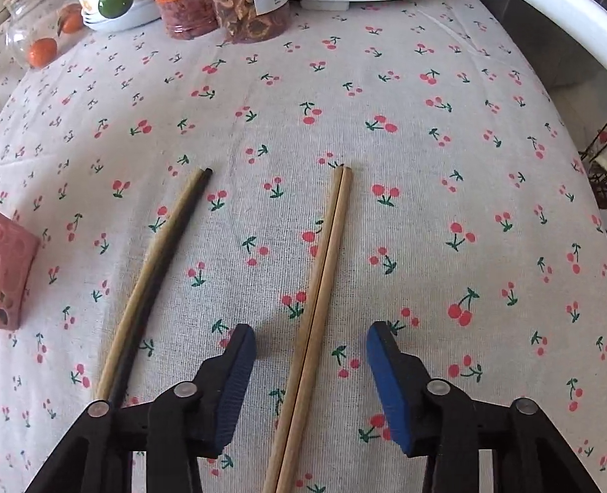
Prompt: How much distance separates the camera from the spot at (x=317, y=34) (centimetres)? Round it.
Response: 19

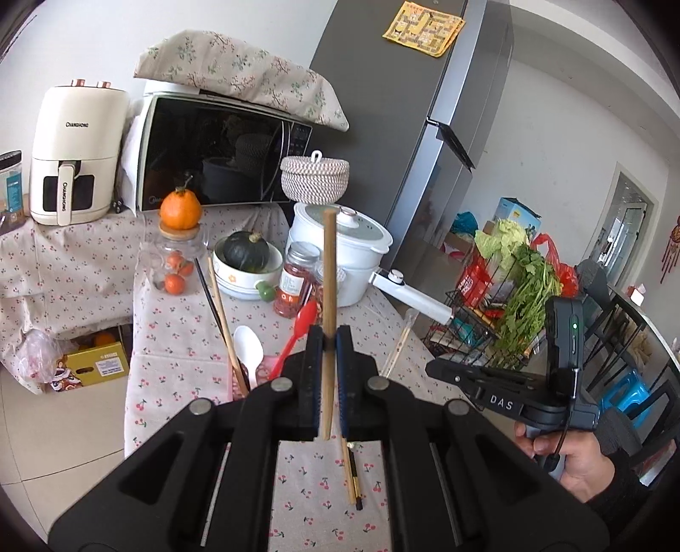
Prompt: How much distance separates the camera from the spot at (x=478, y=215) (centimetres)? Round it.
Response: 248

